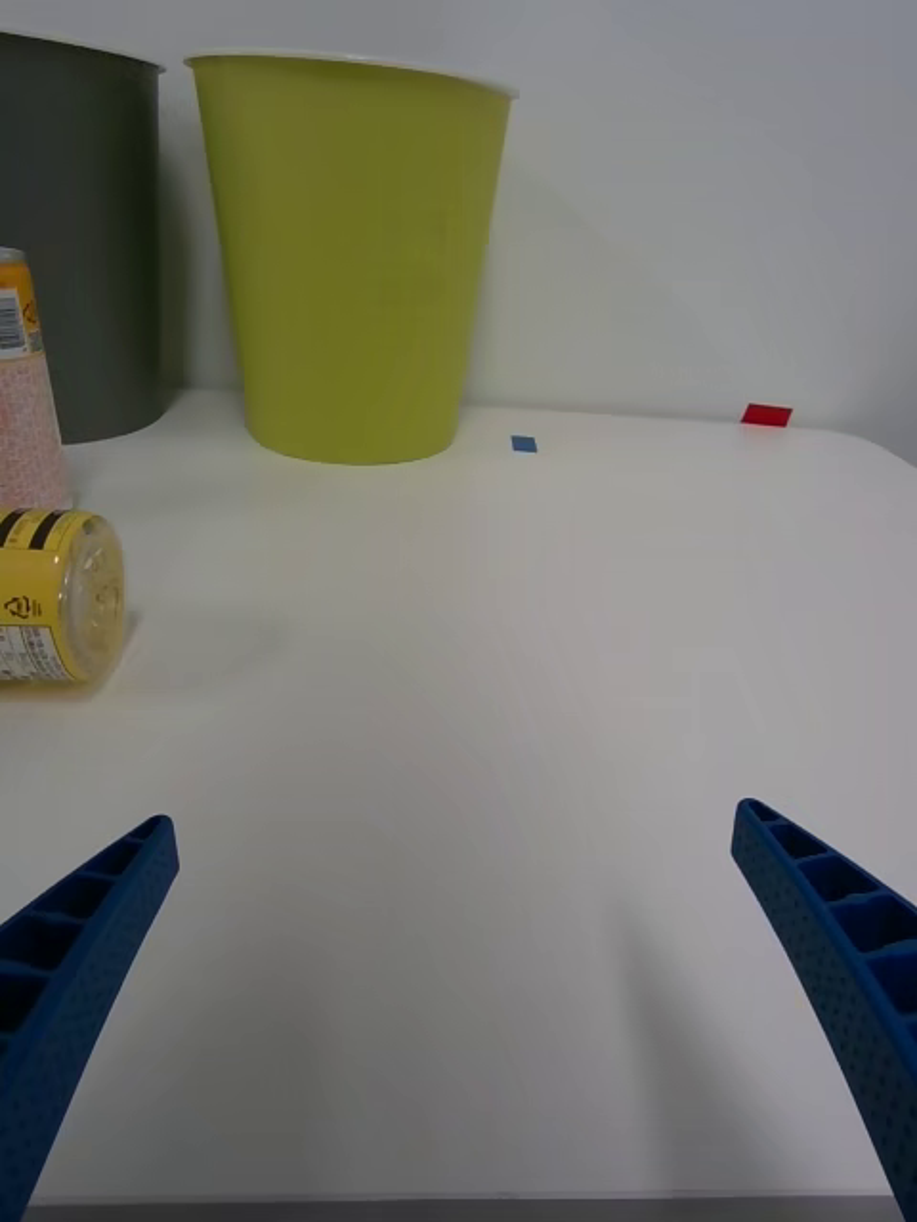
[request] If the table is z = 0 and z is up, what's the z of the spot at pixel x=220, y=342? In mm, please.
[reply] 41
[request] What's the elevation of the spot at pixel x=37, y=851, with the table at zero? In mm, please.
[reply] 0
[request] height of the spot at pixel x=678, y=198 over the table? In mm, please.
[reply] 177
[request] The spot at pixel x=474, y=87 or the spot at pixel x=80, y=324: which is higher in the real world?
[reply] spot at pixel x=474, y=87
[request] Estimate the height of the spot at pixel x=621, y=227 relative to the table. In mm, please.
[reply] 153
